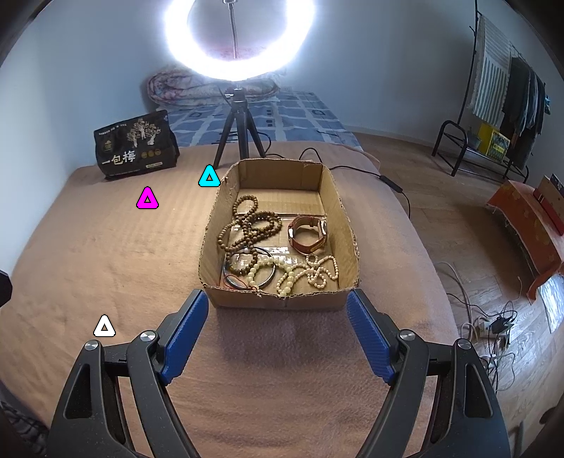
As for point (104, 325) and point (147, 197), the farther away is point (147, 197).
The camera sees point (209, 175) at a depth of 46.2 centimeters.
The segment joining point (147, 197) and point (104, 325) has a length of 28.6 centimeters.
